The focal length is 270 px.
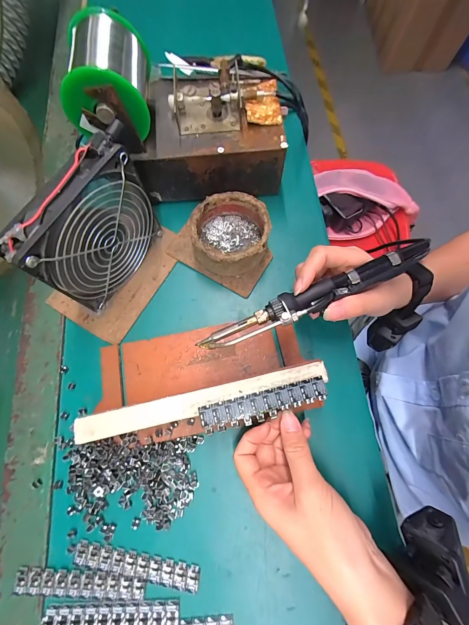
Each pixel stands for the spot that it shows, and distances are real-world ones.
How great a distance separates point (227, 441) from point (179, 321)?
130 mm

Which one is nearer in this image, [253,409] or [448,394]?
[253,409]

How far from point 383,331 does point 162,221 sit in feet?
0.99

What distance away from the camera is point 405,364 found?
0.34 meters

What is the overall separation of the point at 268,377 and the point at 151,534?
0.17 m

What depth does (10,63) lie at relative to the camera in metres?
0.37

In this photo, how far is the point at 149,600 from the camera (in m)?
0.22

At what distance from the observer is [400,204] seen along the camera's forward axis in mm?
615

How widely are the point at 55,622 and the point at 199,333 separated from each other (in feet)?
0.86

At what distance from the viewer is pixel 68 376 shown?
0.912 feet

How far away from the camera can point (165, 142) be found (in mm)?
274

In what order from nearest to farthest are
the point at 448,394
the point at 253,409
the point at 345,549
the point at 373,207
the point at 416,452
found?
the point at 345,549 → the point at 253,409 → the point at 448,394 → the point at 416,452 → the point at 373,207

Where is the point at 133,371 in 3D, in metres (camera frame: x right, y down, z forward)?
(-0.102, 0.060, 0.272)

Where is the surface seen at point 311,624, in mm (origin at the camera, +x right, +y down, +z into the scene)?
(62, 249, 216)

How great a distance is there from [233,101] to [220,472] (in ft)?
1.19

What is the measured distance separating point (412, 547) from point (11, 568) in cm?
32.3

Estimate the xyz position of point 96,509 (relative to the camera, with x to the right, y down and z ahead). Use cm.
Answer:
(-12.3, 17.5, 24.0)

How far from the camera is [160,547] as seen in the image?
23.3cm

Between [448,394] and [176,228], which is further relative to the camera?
[176,228]

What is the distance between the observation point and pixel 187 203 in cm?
33.5

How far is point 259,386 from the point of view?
0.766 ft

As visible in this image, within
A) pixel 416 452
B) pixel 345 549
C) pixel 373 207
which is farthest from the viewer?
pixel 373 207

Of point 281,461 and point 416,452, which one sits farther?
point 416,452
